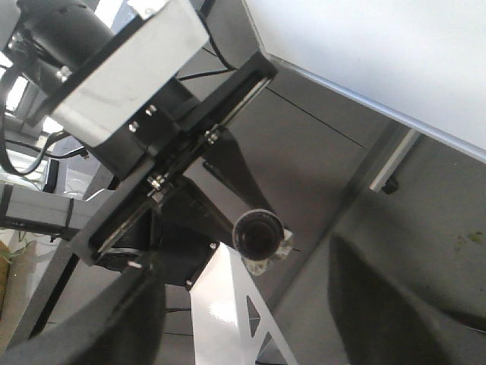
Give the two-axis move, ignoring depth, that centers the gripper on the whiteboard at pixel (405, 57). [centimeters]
17.1 cm to the right, 4.6 cm up
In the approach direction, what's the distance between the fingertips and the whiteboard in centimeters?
roughly 32.4 cm
